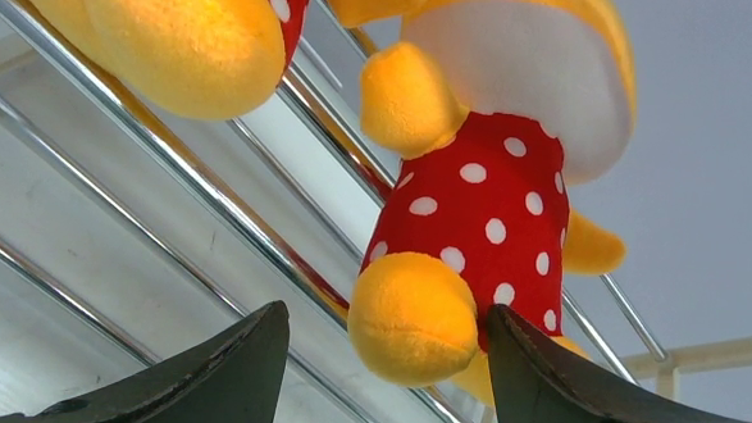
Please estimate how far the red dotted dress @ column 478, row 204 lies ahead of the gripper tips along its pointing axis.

About 2.5 centimetres

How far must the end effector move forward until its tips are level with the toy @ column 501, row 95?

About 7.3 centimetres

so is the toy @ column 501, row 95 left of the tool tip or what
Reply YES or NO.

NO

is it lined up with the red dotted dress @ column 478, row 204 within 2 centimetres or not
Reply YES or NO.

NO

